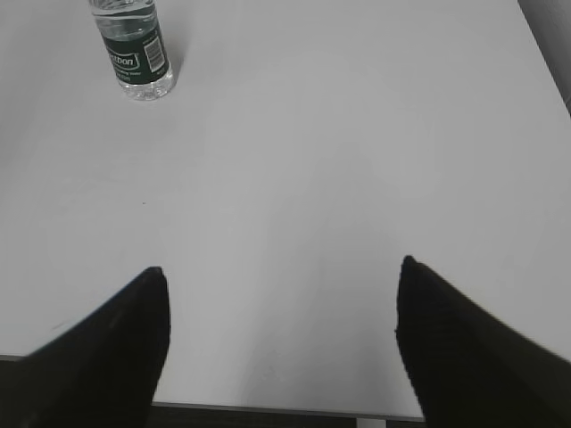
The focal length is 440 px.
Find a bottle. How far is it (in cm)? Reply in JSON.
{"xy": [135, 49], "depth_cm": 42.7}
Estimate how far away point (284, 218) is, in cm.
39.0
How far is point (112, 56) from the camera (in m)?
0.437
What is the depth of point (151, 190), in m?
0.409
